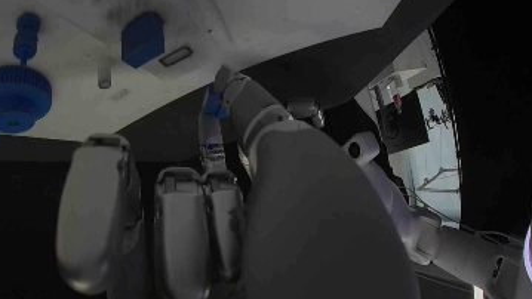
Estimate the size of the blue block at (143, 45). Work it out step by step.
Actual size ≈ 2.3 cm
Edge pixels: (143, 14), (143, 64)
Size in the image = 64 - 14 = 50 px
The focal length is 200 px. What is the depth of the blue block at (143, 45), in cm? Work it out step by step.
Distance from the camera = focal length * actual size / size in the image = 200 * 2.3 / 50 = 9.2 cm
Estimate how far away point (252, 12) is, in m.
0.120
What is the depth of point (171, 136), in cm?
34.7
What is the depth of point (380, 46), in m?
0.232
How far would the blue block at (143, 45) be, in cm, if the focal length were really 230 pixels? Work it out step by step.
Distance from the camera = focal length * actual size / size in the image = 230 * 2.3 / 50 = 10.6 cm
